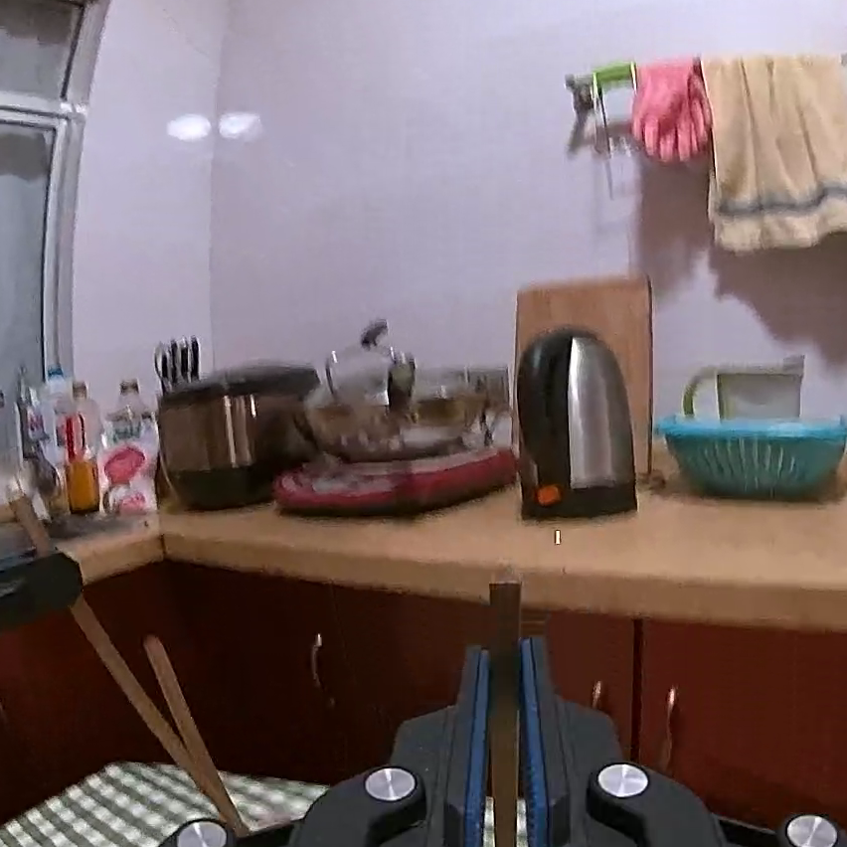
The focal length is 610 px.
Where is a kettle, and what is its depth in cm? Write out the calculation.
Location: (577, 445)
Opposite edges: (519, 425), (630, 419)
Apparent span = √((630 − 519)² + (425 − 419)²) = 111 px
Actual span ≈ 14.0 cm
Distance from the camera = focal length × actual span ÷ apparent span = 610 × 14.0 ÷ 111 = 76.9 cm
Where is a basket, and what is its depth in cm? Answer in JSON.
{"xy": [732, 458], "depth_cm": 75.7}
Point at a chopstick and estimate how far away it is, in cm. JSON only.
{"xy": [196, 763], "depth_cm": 23.8}
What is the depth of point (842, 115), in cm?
71.9
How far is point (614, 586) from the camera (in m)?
0.532
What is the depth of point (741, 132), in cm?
80.7
